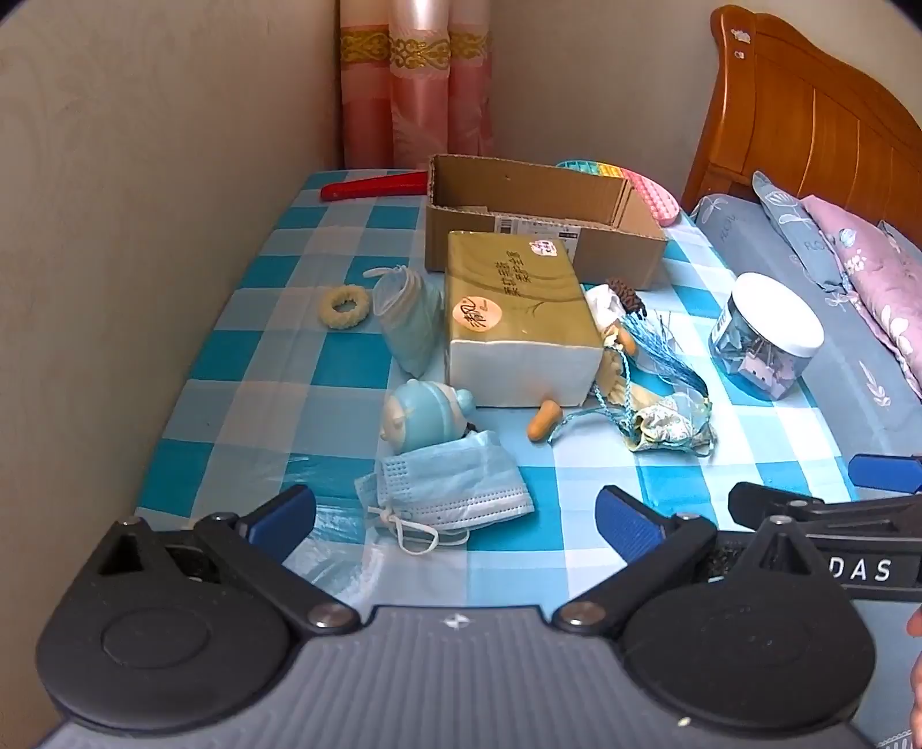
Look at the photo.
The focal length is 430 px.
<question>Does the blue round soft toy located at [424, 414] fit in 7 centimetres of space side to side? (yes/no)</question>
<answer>yes</answer>
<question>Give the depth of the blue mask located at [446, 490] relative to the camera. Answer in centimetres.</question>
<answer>21.5 centimetres</answer>
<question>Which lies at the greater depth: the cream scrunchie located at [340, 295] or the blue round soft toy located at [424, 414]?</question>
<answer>the cream scrunchie</answer>
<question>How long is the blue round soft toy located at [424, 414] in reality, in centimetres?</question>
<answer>5.5 centimetres</answer>
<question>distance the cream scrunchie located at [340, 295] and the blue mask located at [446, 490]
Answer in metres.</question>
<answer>0.205 metres</answer>
